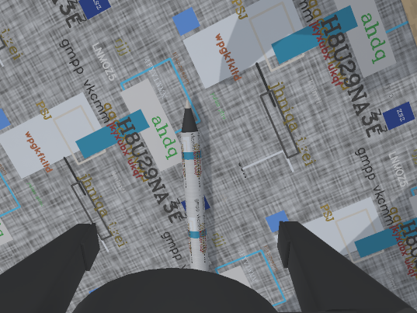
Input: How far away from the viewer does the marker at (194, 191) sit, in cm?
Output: Roughly 23.5 cm.
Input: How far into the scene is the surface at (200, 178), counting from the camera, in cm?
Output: Roughly 23.7 cm.
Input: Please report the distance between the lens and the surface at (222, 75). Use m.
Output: That's 0.233 m.
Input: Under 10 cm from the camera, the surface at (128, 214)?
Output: No
